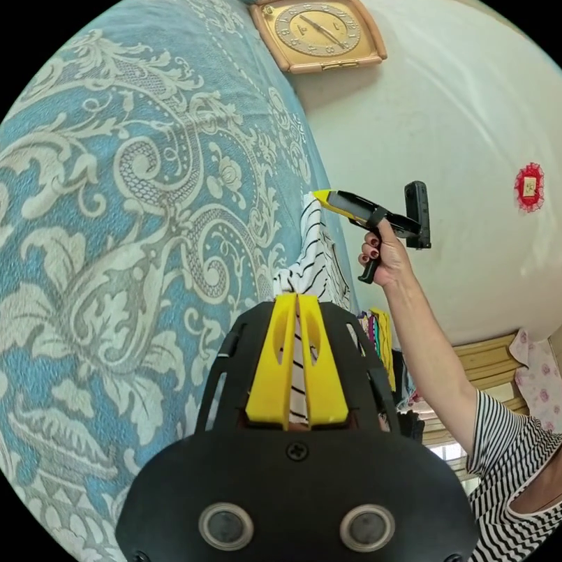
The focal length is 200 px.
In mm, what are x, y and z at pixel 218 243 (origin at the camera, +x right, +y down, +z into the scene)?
(-59, -36, 182)

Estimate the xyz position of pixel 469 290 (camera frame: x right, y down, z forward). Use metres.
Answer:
(1.653, 0.033, 1.220)

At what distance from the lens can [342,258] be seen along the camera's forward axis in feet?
3.21

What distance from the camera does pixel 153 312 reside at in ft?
0.36

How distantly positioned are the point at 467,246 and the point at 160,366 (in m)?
1.68

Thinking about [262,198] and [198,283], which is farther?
[262,198]

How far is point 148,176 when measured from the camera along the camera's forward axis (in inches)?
4.47

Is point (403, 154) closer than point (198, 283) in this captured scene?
No

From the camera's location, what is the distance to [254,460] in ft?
0.13

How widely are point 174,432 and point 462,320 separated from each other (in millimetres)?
2419

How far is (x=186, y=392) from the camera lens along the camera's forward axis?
0.372 ft

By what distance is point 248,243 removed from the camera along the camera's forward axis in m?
0.23

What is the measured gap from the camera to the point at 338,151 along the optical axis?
0.86m

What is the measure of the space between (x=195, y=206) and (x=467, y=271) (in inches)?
71.35

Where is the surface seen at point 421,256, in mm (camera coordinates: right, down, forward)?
(984, -199, 1164)

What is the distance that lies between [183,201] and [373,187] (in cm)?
109.6

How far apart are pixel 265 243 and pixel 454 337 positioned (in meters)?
2.59

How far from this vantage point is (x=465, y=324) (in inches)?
58.85

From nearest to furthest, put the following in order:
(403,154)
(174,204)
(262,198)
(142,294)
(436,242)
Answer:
1. (142,294)
2. (174,204)
3. (262,198)
4. (403,154)
5. (436,242)

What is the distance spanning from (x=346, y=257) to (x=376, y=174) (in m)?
0.51

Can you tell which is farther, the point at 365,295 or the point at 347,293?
the point at 365,295

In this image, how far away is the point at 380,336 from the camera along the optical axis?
3.766 feet

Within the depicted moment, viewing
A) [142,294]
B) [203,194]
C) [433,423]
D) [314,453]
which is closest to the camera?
[314,453]
